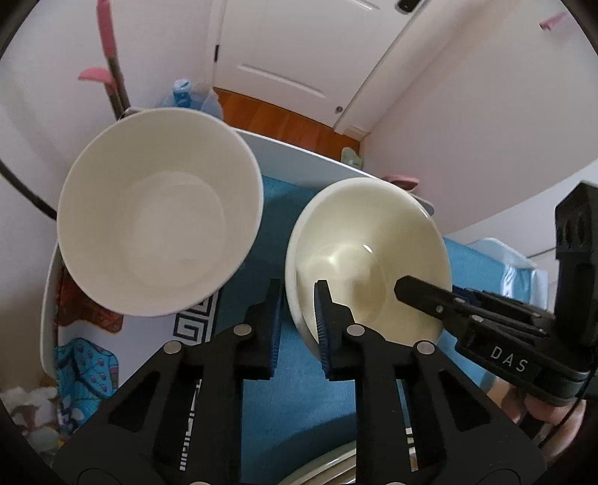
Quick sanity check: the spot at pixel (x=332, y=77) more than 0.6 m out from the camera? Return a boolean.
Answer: true
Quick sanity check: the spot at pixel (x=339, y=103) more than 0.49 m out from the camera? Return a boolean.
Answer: true
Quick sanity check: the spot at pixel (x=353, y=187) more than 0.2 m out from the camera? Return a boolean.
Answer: false
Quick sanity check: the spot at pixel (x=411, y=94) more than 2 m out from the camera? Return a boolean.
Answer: false
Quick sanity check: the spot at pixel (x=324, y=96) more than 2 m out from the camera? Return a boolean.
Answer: false
